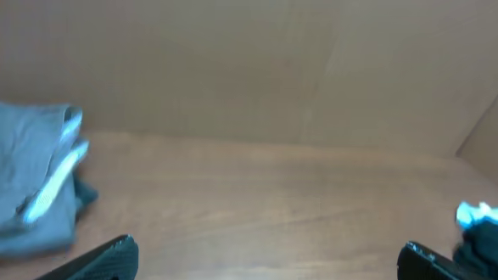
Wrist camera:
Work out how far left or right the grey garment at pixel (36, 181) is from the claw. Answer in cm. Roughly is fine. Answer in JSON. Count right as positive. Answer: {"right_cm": -34}
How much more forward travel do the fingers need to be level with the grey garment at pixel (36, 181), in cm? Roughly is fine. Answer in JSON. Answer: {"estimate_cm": 26}
